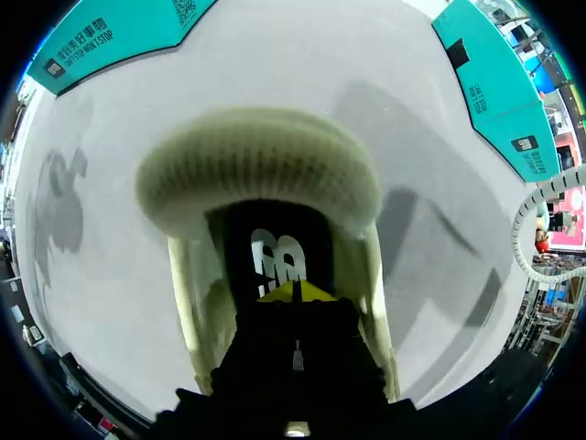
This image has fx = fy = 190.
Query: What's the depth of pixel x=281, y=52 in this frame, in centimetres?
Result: 14.1
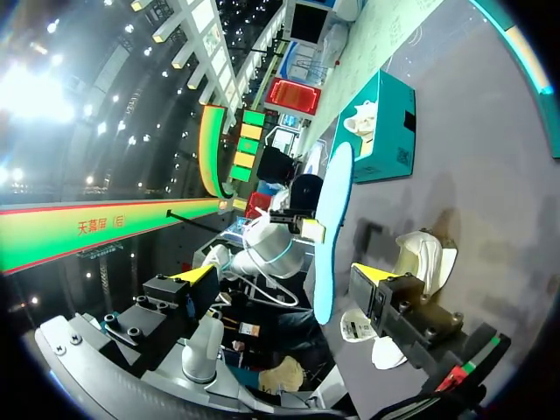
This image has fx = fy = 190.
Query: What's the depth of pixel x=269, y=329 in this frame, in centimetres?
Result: 128.6
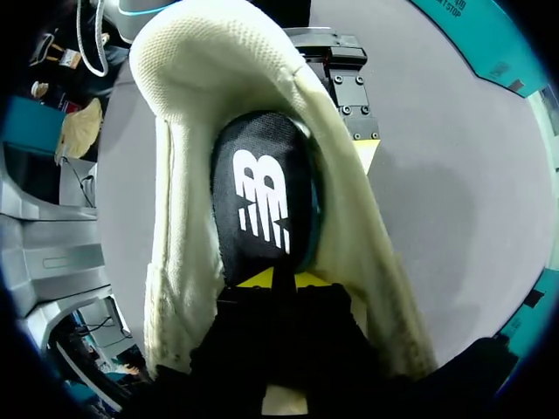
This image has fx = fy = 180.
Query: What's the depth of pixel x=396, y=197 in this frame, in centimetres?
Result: 12.1
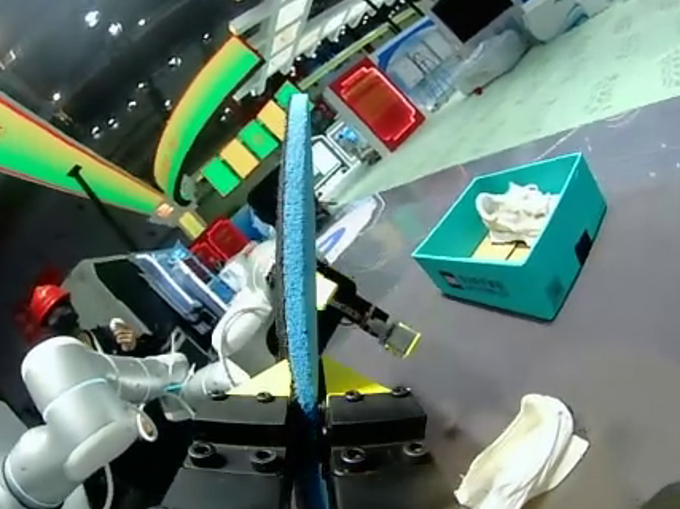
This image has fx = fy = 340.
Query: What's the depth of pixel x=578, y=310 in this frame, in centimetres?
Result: 45.7
